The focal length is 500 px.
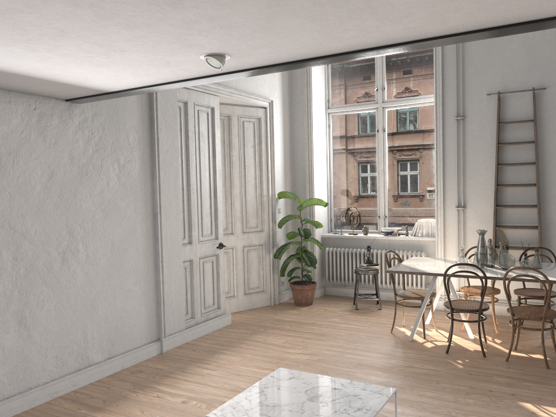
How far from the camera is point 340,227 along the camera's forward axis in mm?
7873

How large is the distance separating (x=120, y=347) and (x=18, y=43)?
119 inches

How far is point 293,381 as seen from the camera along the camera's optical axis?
10.8ft

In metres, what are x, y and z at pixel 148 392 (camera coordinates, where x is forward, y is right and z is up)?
(4.16, -1.08, -1.53)

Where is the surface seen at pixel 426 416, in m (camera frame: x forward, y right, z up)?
(3.59, 1.07, -1.50)

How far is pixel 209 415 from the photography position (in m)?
2.83

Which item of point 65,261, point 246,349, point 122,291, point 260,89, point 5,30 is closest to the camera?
point 5,30

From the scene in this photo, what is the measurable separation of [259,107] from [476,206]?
3185mm

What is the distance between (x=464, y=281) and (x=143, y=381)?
13.8ft

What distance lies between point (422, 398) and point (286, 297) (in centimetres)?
369

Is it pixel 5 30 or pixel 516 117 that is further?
pixel 516 117

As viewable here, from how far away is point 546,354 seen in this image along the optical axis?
189 inches

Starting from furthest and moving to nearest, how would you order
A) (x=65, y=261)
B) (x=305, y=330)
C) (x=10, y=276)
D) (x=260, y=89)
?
(x=260, y=89)
(x=305, y=330)
(x=65, y=261)
(x=10, y=276)

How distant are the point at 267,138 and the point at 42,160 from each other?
11.7 ft

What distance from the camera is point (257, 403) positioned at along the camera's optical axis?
9.72 feet

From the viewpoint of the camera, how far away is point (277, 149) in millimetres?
7293

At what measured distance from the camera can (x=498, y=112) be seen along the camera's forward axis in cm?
610

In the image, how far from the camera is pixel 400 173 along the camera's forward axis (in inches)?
289

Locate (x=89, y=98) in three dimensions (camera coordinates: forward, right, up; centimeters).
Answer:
(411, -155, 90)

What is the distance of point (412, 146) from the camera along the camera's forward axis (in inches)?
285

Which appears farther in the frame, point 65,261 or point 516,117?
point 516,117

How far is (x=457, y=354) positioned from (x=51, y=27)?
14.5 feet
